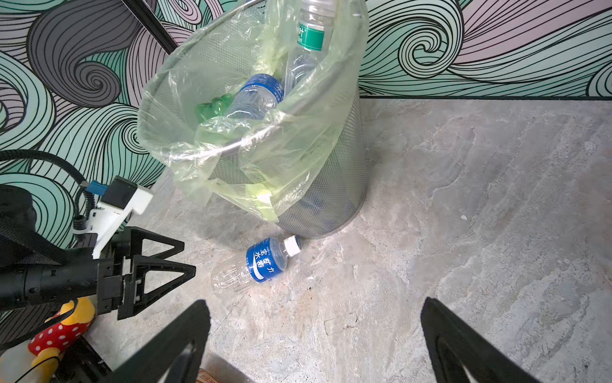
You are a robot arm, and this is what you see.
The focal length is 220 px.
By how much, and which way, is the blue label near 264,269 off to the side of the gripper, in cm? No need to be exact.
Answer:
Best guess: 8 centimetres to the left.
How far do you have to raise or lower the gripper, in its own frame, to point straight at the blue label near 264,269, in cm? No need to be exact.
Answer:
You'd move 19 centimetres down.
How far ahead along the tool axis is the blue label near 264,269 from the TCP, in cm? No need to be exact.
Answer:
20 centimetres forward.
